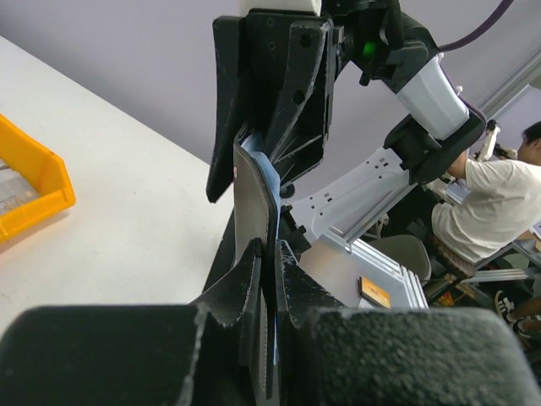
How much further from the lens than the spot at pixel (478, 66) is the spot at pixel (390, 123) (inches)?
4.2 inches.
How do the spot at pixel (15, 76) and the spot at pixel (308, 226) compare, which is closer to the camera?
The spot at pixel (308, 226).
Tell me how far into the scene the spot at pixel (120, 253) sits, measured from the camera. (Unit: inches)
19.7 inches.
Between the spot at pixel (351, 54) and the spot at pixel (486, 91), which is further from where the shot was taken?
The spot at pixel (486, 91).
